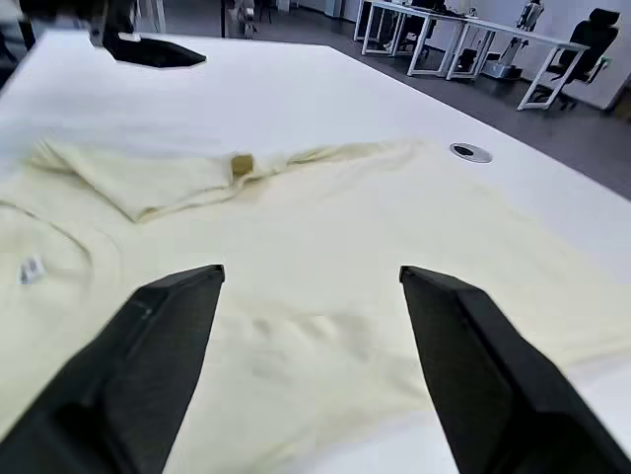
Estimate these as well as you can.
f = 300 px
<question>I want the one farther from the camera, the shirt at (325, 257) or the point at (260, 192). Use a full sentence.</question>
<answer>Comparing the point at (260, 192) and the shirt at (325, 257), the more distant object is the point at (260, 192).</answer>
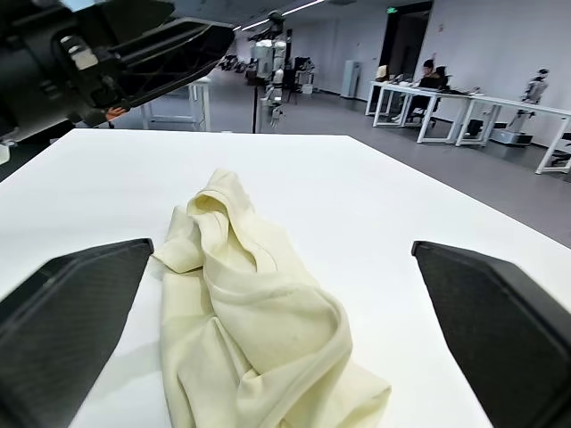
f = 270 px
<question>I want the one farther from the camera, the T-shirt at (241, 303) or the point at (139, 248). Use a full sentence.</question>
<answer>Comparing the point at (139, 248) and the T-shirt at (241, 303), the more distant object is the T-shirt at (241, 303).</answer>
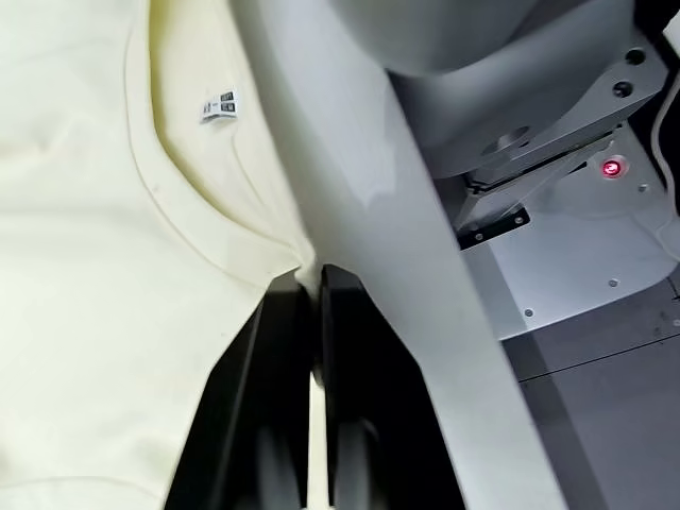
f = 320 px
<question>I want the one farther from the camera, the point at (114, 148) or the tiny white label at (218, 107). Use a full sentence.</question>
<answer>Comparing the tiny white label at (218, 107) and the point at (114, 148), the more distant object is the point at (114, 148).</answer>
